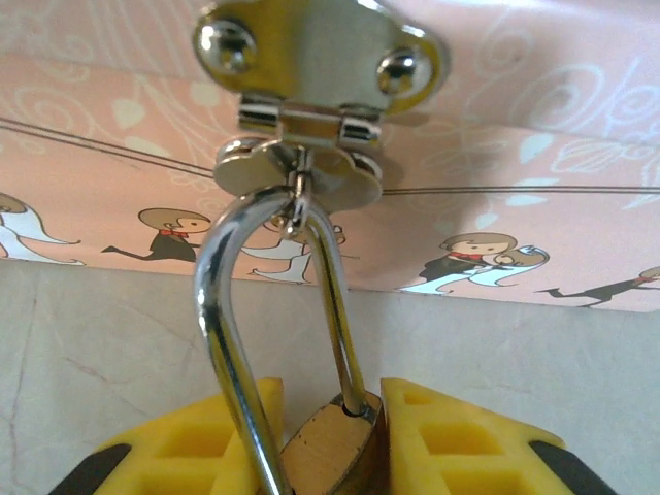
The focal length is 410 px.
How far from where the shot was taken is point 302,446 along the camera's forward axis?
80 millimetres

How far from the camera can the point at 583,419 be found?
0.10 metres

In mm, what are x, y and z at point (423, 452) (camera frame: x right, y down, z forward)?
(15, 31, 61)

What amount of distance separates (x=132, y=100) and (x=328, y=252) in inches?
1.38

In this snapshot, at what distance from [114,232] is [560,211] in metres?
0.09

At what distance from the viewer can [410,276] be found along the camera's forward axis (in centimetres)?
9.9

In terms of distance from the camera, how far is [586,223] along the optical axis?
0.241ft

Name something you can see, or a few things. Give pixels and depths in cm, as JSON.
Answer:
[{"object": "brass padlock", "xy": [328, 447], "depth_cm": 7.8}, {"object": "hasp", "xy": [309, 170], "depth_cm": 5.7}, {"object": "pink tin", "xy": [536, 155], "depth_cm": 5.7}]

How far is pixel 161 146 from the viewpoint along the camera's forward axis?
5.9 centimetres

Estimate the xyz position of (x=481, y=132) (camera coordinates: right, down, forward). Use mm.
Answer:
(21, -15, 53)

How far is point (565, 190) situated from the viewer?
0.07 metres

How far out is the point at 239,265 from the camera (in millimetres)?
96

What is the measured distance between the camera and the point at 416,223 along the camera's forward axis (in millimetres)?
76

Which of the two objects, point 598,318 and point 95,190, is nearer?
point 95,190

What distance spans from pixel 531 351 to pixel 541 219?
0.173ft

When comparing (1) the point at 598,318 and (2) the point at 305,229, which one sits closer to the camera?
(2) the point at 305,229

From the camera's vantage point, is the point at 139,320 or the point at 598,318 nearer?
the point at 139,320
